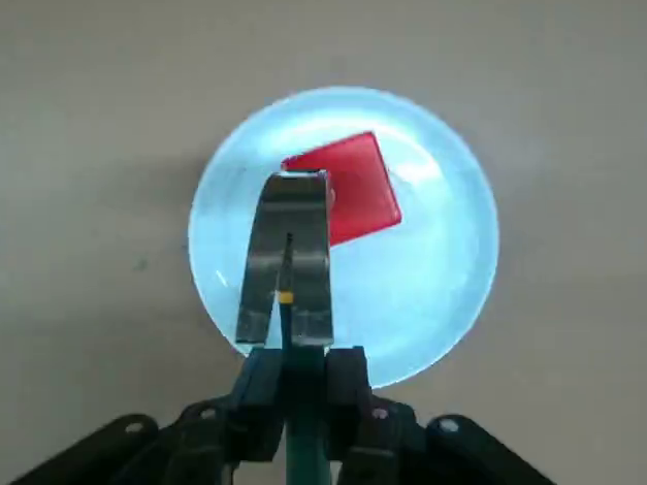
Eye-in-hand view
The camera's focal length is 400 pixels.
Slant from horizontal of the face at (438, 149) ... 25 deg
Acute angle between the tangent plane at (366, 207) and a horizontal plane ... 2 deg
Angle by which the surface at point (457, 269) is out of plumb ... 76 deg
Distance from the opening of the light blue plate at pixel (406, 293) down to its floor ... 0.016m
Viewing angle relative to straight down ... 10 deg
